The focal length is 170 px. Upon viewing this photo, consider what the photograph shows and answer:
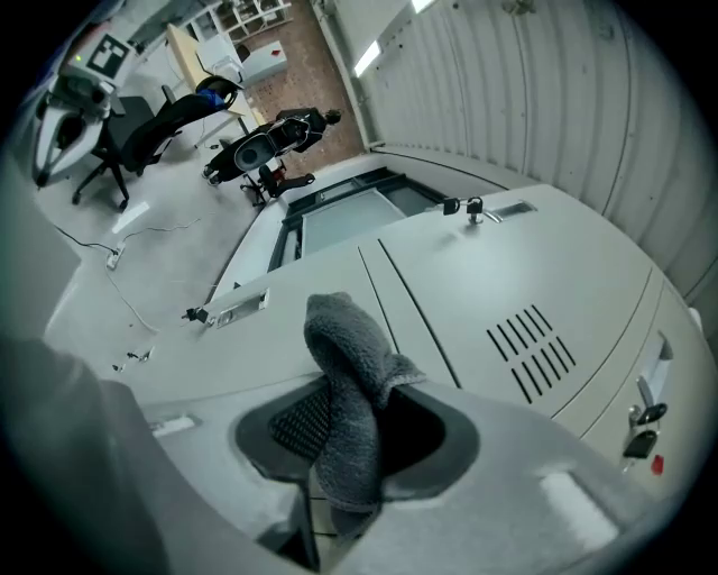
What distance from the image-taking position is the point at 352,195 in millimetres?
2700

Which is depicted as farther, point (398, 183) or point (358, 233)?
point (398, 183)

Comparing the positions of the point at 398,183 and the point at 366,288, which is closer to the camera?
the point at 366,288

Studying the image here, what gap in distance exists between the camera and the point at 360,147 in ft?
11.324

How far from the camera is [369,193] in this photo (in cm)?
257.8

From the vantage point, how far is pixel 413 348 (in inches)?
4.96

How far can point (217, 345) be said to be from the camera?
192mm

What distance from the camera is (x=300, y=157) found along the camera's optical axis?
3307 mm

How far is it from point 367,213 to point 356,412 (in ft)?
7.444

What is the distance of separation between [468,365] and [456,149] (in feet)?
8.214

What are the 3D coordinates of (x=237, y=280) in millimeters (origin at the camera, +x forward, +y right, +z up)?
(1304, -1086, 72)

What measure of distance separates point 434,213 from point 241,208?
2920 millimetres

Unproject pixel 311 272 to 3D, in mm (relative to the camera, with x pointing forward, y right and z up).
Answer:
(232, -68, 22)

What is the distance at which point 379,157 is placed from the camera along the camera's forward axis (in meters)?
3.144

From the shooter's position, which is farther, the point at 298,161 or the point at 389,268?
the point at 298,161

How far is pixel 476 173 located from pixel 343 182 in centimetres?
277.5

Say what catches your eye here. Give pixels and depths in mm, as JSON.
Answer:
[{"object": "door", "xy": [494, 270], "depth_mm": 148}, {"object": "cloth", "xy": [350, 399], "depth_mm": 79}]

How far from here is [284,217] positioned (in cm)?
289.8
